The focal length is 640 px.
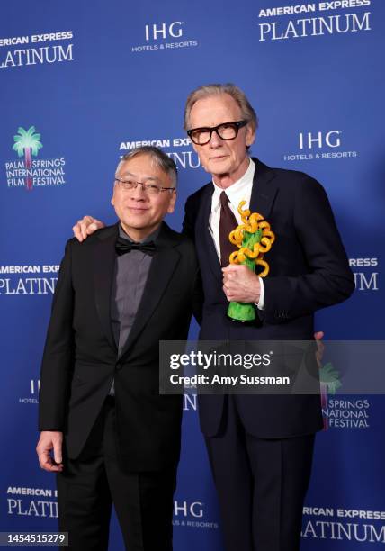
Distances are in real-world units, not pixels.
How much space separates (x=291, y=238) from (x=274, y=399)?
1.51 ft

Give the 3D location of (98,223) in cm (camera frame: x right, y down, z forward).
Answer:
(-31, -17, 212)

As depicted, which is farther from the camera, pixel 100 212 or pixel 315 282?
pixel 100 212

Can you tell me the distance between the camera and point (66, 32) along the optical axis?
3.12 meters

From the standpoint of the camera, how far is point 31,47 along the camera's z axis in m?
3.17

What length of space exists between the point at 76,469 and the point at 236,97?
121 cm

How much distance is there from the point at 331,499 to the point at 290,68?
1909 mm

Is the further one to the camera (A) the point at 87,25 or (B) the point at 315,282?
(A) the point at 87,25

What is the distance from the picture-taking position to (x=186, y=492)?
3074 millimetres

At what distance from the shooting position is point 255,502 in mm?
1896

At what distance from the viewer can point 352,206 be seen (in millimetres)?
2746

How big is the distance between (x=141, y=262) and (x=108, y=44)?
1544 millimetres

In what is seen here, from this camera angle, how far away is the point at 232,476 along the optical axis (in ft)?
6.15

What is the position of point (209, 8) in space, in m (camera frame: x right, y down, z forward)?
(0.07, -1.19, 2.88)

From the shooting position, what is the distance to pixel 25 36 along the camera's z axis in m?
3.18

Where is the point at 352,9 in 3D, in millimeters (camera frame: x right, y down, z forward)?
(664, -1105, 2674)

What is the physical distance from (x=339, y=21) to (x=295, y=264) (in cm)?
137

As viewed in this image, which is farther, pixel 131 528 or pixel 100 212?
pixel 100 212

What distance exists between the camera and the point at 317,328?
2848 mm

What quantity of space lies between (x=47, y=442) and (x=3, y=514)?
5.38 ft

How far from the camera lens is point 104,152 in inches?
121
